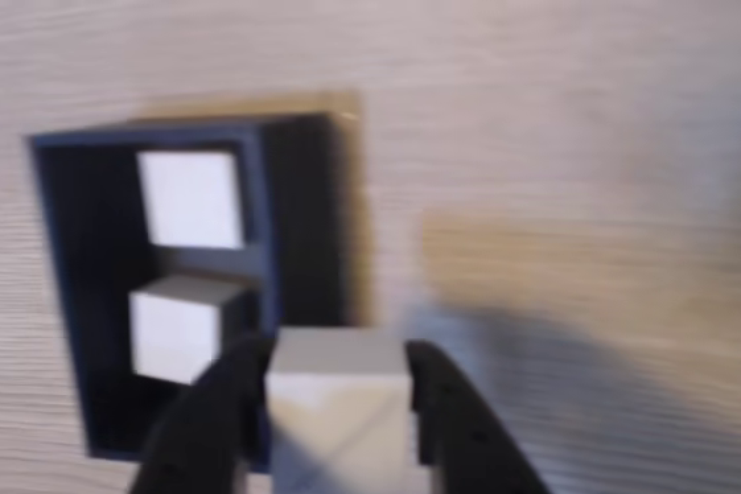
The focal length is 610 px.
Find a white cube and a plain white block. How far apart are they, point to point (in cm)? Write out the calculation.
White cube: pixel (340, 382), depth: about 11.7 cm
Plain white block: pixel (189, 188), depth: about 15.1 cm
Offset in the image plane: about 5.9 cm
Depth offset = 15.1 - 11.7 = 3.4 cm
Total distance = sqrt(offset in the image plane^2 + depth offset^2) = sqrt(5.9^2 + 3.4^2) = 6.8 cm
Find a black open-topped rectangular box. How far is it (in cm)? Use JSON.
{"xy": [105, 254], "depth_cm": 16.6}
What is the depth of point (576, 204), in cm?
15.4
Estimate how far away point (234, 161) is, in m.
0.14
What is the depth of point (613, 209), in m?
0.15
